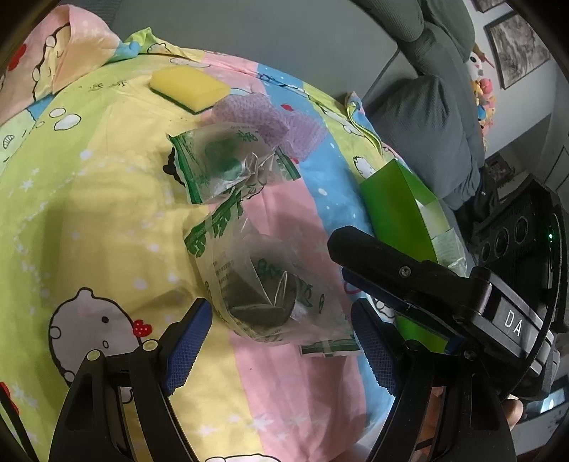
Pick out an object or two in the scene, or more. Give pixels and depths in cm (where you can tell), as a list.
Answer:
- yellow sponge (189, 87): 19.2 cm
- purple mesh cloth (270, 121)
- cartoon-printed bedsheet (107, 199): 12.3 cm

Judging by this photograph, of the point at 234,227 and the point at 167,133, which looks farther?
the point at 167,133

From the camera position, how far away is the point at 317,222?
0.227m

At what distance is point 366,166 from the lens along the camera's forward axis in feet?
1.241

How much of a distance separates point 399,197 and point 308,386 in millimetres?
235

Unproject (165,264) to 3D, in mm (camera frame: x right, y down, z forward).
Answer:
(-79, 15, 133)

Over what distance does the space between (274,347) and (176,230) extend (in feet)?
0.366

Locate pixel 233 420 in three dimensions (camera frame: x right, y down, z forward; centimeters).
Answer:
(-3.2, 11.8, 10.7)

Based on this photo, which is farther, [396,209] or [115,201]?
[396,209]

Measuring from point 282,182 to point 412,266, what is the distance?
0.506 ft

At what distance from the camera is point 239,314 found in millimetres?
113

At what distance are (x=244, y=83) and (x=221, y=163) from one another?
28.9 centimetres

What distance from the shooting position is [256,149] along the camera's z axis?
15.0 cm

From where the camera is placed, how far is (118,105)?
0.159 metres

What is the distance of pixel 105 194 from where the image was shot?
0.124 metres

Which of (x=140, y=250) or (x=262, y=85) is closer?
(x=140, y=250)

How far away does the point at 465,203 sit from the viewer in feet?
3.536

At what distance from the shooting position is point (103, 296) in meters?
0.100
